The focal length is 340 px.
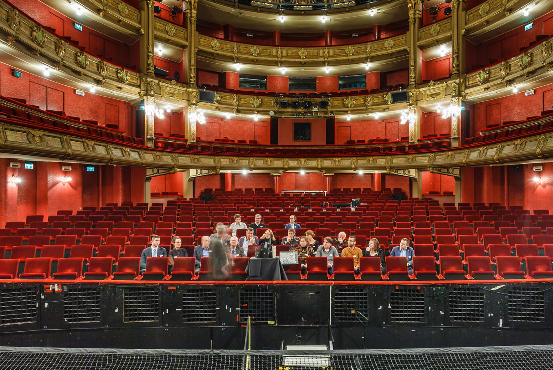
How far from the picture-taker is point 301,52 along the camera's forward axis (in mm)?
19775

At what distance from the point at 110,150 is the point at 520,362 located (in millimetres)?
12324

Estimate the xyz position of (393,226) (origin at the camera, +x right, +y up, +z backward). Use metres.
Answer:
(3.16, -1.10, -8.87)

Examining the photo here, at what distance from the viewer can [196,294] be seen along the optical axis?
4.36 m

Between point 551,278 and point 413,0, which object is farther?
point 413,0

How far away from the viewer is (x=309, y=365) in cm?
225

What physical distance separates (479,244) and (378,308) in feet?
8.99

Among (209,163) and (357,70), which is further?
(357,70)

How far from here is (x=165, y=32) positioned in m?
17.6

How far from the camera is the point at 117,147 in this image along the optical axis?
1244 centimetres

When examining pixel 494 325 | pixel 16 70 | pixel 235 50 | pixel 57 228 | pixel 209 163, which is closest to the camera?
pixel 494 325

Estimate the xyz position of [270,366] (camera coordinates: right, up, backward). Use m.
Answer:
(-0.03, -1.27, -2.39)

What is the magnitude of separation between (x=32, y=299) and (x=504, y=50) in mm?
19030

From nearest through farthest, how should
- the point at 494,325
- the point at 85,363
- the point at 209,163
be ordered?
the point at 85,363 < the point at 494,325 < the point at 209,163

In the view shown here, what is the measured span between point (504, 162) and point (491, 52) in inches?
323

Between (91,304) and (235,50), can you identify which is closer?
(91,304)

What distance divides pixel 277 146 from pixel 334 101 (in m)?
4.47

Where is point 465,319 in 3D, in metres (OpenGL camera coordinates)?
(2.36, -1.67, -4.03)

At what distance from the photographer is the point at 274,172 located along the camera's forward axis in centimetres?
1744

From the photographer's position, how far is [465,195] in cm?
1340

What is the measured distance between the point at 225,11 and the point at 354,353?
810 inches

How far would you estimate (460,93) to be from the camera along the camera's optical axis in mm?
15018

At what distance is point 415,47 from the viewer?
55.7ft
